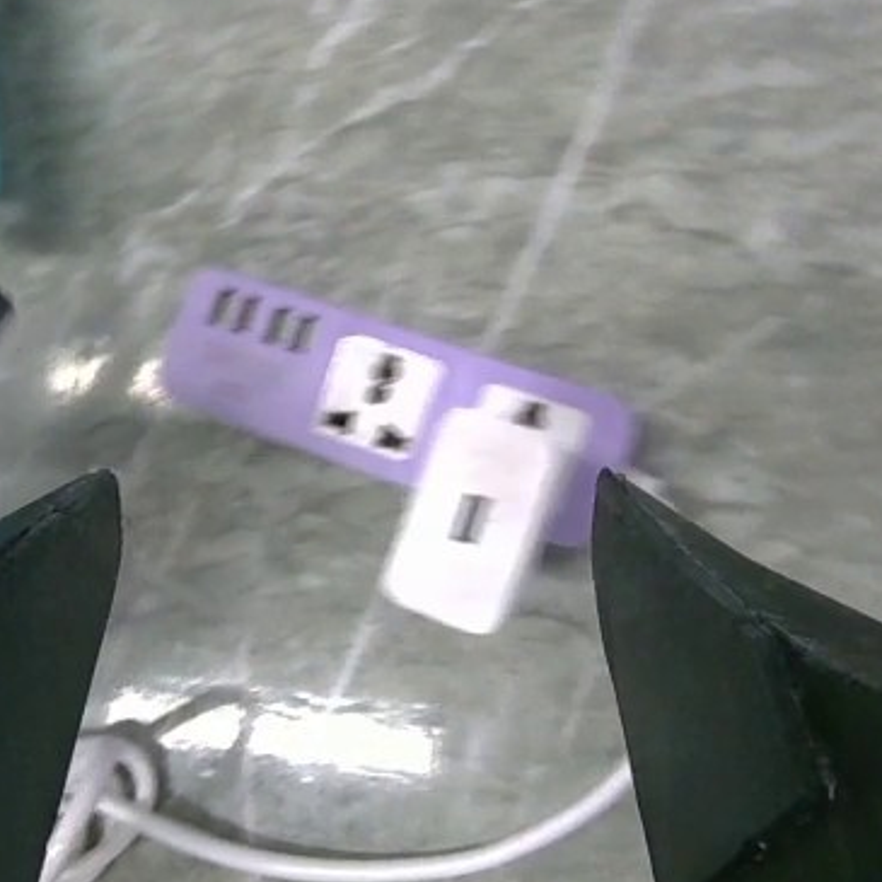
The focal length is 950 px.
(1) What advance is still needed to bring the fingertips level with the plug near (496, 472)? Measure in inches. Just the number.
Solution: 2.2
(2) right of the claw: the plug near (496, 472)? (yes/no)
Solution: Yes
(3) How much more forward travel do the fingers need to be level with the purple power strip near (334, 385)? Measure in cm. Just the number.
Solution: 11.9
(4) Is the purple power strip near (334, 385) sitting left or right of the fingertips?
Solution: left
